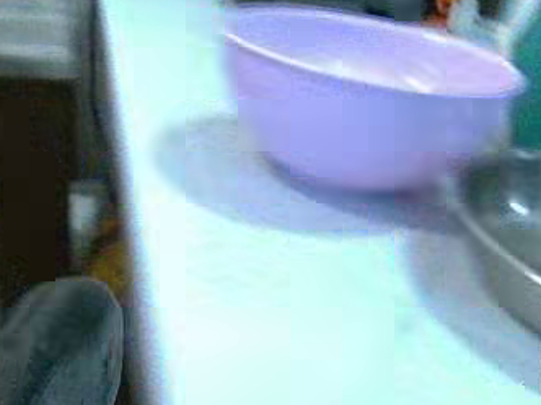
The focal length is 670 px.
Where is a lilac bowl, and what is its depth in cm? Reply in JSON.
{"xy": [364, 103], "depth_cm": 25.8}
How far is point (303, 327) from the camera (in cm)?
22.7
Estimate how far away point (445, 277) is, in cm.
26.9
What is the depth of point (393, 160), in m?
0.278
